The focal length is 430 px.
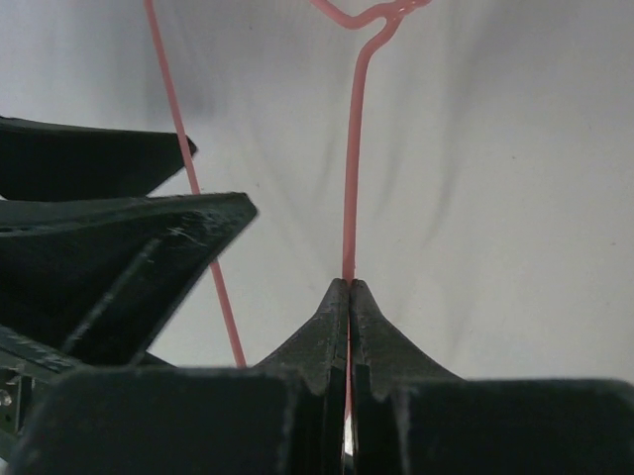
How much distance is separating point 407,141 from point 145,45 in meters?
0.166

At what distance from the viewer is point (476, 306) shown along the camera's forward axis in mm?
204

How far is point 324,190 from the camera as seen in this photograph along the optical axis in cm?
22.6

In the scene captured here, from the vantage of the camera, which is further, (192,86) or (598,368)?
(192,86)

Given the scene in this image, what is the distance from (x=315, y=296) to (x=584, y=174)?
14.6 centimetres

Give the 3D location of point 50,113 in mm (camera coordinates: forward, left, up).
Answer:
(295, 175, 82)

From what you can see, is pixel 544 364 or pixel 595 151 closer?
pixel 595 151

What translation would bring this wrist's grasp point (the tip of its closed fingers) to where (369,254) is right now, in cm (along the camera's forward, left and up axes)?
(7.3, -1.6, 0.8)

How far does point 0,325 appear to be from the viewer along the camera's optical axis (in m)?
0.125

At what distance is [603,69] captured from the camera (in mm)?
166

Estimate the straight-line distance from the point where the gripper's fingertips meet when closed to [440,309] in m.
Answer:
0.083

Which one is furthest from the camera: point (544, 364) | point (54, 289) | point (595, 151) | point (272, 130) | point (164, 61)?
point (164, 61)

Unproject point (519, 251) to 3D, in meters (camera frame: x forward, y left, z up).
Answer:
(0.192, -0.095, -0.007)

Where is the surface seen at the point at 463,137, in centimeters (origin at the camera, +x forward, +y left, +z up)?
(19.3, -6.8, 4.7)

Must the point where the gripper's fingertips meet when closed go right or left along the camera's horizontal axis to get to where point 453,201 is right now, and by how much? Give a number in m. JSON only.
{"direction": "right", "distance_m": 0.054}

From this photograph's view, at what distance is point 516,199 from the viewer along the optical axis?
18.8cm

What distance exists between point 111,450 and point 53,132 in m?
0.202

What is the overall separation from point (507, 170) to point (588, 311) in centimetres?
7.4

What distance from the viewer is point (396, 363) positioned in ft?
0.251

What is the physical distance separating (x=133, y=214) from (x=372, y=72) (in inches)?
5.05

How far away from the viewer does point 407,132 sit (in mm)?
203

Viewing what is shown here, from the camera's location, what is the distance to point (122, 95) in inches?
10.59

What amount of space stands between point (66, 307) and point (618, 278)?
0.217 m

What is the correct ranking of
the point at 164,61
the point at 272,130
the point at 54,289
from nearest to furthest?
the point at 54,289 → the point at 272,130 → the point at 164,61

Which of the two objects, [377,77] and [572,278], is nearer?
[572,278]

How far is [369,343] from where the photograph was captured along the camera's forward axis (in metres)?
0.088

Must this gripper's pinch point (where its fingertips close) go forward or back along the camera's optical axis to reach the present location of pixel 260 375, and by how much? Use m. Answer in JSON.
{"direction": "back", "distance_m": 0.115}
